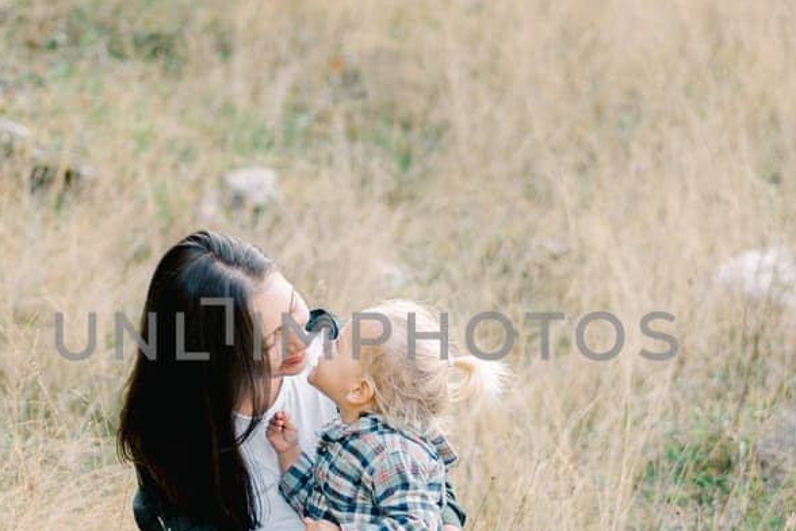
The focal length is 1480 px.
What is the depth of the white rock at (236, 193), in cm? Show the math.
Edges: (204, 196), (281, 195)
True size ≈ 30.1 cm
Apparent size = √((281 − 204)² + (196 − 195)²) = 77 px
Distance from the camera = focal length × true size ÷ apparent size = 1480 × 30.1 ÷ 77 = 578.5 cm
